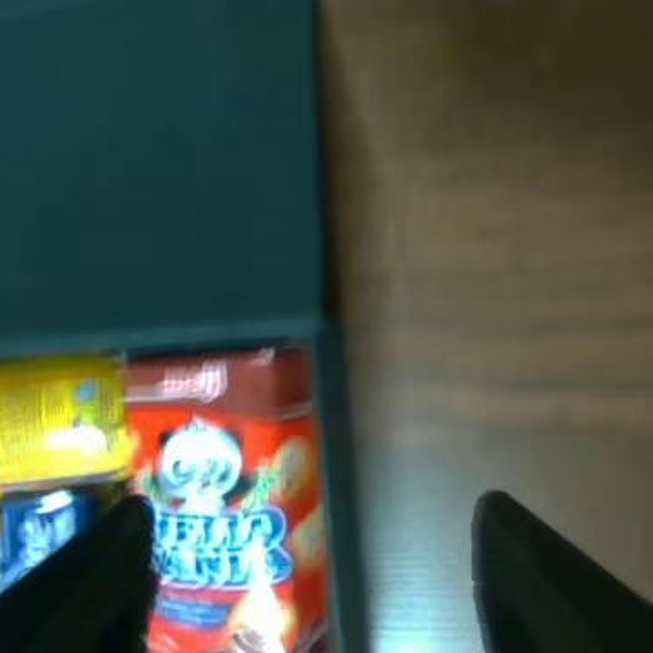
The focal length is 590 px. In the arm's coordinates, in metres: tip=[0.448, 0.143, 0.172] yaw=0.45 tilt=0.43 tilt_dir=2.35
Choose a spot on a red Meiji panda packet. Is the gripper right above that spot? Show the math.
Red Meiji panda packet: pixel (222, 418)
Spot straight below the gripper: (364, 392)
Error right in the image ≈ -0.044 m
Error up in the image ≈ 0.000 m
Image right, in the arm's axes = (cos(yaw), sin(yaw)) = (cos(0.45), sin(0.45)) = (0.900, 0.435)
Image up, in the arm's axes = (-sin(yaw), cos(yaw)) = (-0.435, 0.900)
Move = error right × image right + error up × image up = -0.044 × (0.900, 0.435) + 0.000 × (-0.435, 0.900) = (-0.040, -0.019) m
New position = tip + move = (0.448, 0.143) + (-0.040, -0.019) = (0.408, 0.124) m
Length of the move = √((-0.040)² + (-0.019)²) = 0.044 m
Lined up (within 0.02 m)? 0.044 ≥ 0.02, so no
